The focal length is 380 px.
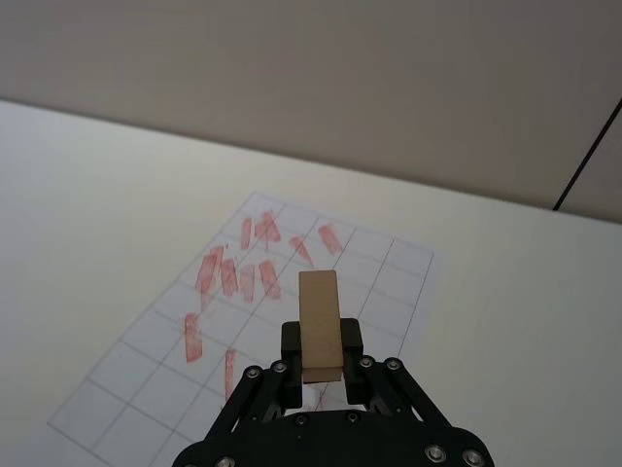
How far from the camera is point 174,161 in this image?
43.7cm

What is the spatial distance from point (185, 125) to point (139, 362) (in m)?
0.308

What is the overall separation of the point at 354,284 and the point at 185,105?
305mm

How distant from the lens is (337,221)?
378 millimetres

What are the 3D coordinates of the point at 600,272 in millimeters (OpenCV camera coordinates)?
(260, 35, 339)

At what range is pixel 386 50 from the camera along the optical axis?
347mm

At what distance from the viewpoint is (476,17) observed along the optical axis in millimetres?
307

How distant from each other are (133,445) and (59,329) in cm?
11.7

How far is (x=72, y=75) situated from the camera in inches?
18.99

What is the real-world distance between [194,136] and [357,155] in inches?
8.31

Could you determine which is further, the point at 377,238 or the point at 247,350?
the point at 377,238

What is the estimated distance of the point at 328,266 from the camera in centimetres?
34.2

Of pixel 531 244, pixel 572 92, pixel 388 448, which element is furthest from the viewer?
pixel 531 244

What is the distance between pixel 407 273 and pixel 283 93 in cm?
23.0

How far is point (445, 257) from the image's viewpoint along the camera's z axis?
0.350m

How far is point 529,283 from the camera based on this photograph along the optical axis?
0.331 meters

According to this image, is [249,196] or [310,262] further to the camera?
[249,196]

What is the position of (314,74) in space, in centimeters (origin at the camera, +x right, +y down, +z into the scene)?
(0.5, -16.1, 38.4)

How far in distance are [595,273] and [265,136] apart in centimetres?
36.3

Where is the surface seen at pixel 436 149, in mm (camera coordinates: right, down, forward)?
(134, -89, 401)

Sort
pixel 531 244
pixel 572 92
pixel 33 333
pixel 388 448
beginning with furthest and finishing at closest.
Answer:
1. pixel 531 244
2. pixel 572 92
3. pixel 33 333
4. pixel 388 448

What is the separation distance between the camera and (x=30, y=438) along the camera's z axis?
9.78 inches

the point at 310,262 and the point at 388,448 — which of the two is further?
the point at 310,262
